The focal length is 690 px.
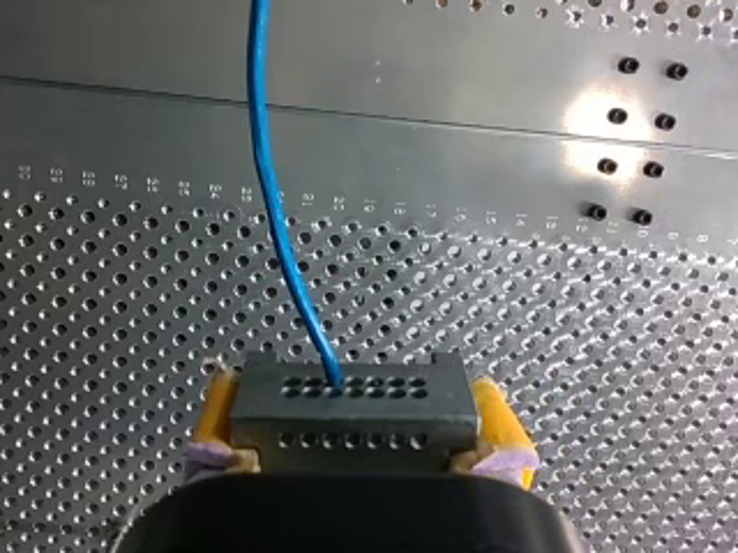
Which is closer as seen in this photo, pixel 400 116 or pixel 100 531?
pixel 400 116

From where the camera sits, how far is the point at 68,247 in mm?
451

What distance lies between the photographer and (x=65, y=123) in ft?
1.41

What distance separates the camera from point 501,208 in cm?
45.5

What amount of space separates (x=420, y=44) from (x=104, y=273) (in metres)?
0.25

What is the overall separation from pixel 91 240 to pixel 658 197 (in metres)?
0.37

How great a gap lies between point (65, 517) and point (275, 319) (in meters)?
0.23

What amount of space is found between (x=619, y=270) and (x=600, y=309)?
0.03 m

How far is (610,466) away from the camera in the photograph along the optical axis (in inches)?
20.19

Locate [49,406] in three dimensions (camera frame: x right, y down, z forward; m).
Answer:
(-0.226, 0.092, 0.483)

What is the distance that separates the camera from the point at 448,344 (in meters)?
0.48

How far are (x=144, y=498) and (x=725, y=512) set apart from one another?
0.43 meters

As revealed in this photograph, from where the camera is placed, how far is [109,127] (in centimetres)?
43.1

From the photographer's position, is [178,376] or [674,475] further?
[674,475]

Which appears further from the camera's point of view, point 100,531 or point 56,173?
point 100,531

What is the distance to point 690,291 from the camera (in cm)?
47.6

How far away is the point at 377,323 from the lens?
18.67 inches

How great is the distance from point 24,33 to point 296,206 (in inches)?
7.50

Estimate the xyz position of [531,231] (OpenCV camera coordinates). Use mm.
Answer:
(106, -29, 460)

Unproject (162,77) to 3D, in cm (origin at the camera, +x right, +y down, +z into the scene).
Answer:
(-12.6, -12.1, 42.4)

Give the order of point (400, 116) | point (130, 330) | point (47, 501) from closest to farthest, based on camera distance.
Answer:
point (400, 116) < point (130, 330) < point (47, 501)

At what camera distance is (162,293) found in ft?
1.52

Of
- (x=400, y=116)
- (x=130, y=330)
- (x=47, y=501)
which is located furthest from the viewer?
(x=47, y=501)
